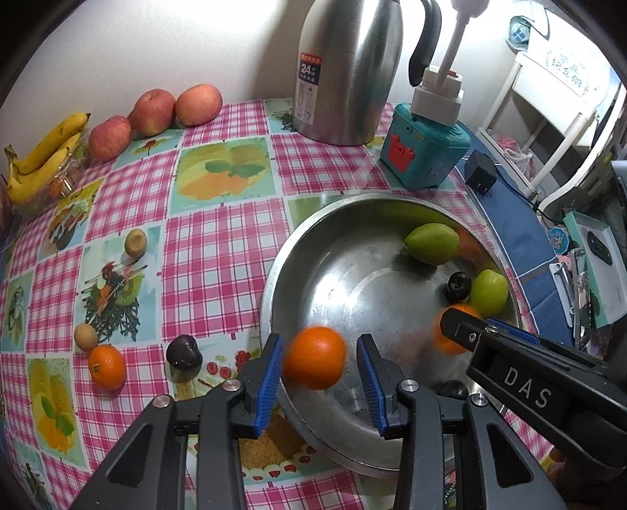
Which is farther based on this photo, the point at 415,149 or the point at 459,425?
the point at 415,149

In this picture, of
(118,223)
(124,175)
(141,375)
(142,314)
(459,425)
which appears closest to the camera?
(459,425)

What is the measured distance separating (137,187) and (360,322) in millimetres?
301

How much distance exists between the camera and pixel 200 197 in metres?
0.23

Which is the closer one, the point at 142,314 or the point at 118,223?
the point at 142,314

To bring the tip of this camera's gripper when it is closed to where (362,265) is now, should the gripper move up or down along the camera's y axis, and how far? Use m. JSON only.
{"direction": "up", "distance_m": 0.045}

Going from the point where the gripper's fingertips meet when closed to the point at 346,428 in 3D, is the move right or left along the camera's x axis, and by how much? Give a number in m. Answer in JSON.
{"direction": "right", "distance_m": 0.021}

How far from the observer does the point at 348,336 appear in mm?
188

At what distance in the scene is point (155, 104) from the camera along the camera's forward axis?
233mm

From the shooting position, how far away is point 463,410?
0.07 metres

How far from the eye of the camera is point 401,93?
0.38m

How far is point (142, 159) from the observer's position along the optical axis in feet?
0.81

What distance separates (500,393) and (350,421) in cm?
12.6

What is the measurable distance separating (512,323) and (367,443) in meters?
0.18

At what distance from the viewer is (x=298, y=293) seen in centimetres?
18.4

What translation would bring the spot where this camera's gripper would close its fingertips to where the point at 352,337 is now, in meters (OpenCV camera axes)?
(0.028, 0.014, 0.057)

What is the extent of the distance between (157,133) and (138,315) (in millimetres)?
303

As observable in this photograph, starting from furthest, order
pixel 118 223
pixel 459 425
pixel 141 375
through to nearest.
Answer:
1. pixel 118 223
2. pixel 141 375
3. pixel 459 425

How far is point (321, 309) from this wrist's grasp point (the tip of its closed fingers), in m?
0.06

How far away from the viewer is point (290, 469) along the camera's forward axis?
0.14 m

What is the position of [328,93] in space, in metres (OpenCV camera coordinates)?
(0.013, -0.217, 0.226)

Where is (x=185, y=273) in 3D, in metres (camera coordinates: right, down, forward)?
(-0.117, -0.003, 0.191)

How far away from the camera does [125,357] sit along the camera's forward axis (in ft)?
0.50

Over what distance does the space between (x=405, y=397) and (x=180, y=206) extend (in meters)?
0.26

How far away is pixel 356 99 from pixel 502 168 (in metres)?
0.38

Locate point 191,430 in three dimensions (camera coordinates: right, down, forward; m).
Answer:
(-0.044, 0.053, 0.062)

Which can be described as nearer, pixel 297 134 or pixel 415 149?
pixel 415 149
